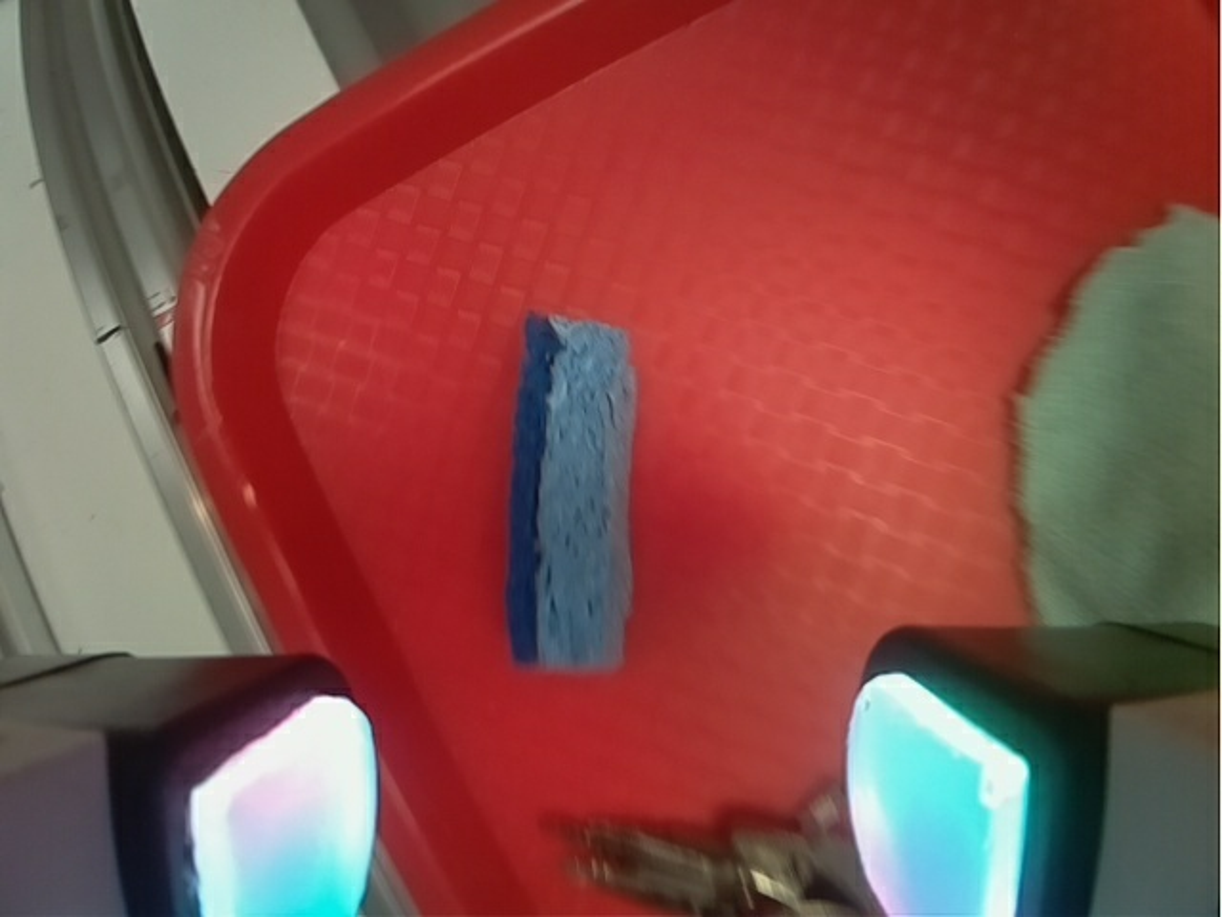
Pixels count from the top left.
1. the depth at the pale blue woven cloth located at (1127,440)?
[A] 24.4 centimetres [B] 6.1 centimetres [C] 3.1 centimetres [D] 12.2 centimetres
D
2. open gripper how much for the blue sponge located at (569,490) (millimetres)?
24 millimetres
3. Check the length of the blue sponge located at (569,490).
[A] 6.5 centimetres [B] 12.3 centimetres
A
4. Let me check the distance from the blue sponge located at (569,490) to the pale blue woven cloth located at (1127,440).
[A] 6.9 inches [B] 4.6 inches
B
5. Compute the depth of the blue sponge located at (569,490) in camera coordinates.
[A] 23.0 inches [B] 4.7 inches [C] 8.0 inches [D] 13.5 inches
B
